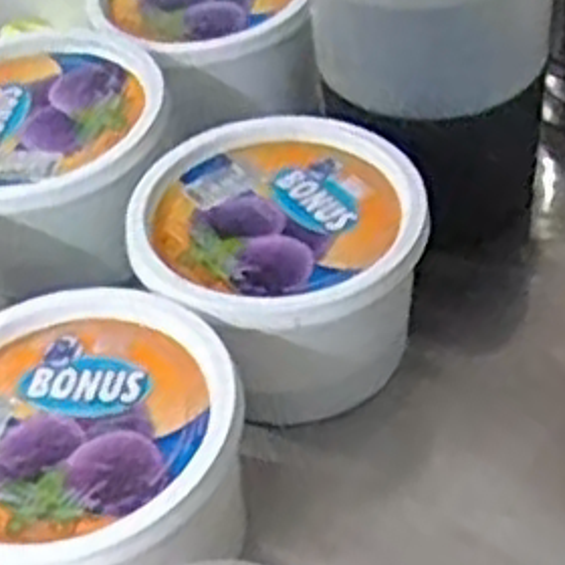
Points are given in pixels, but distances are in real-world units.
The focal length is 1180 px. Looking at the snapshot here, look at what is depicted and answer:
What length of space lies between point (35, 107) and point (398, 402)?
0.317 metres

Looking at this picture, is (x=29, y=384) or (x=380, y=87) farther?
(x=380, y=87)

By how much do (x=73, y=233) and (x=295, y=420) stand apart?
19.5 centimetres

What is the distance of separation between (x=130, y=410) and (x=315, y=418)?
0.496 feet

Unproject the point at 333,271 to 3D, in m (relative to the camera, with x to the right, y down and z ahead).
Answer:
(0.029, -0.006, 0.669)

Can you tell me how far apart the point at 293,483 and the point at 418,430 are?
0.090 m

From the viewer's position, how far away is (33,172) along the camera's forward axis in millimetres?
770

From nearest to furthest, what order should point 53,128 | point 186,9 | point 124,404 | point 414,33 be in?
1. point 124,404
2. point 414,33
3. point 53,128
4. point 186,9

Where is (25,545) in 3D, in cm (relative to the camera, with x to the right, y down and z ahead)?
(-11.8, 12.1, 55.1)

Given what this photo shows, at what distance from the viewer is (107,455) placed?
0.589m

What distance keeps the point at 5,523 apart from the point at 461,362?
0.321m

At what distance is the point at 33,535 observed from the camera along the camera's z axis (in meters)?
0.556

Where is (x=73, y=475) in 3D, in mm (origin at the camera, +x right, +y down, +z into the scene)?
(-101, 94, 582)

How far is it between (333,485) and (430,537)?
0.213ft

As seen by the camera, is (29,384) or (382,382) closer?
(29,384)

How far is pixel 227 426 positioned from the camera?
1.896ft

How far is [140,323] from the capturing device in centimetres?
64.8

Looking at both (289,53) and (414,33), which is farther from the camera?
(289,53)

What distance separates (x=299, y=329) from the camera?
64.6 cm

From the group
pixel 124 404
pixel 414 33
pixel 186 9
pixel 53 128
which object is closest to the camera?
pixel 124 404

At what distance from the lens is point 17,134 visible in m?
0.800

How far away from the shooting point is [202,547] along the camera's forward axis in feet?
2.030

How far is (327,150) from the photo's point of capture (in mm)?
748
